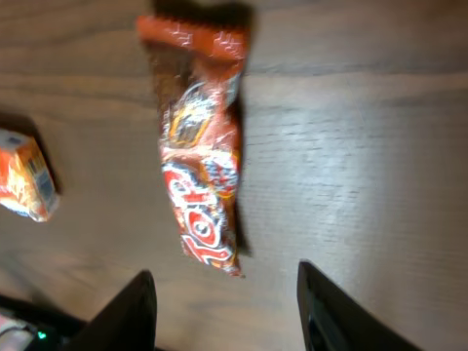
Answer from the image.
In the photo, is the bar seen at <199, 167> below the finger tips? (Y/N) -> N.
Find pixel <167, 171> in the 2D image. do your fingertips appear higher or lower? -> Lower.
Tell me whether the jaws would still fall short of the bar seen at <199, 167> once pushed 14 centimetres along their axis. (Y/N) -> N.
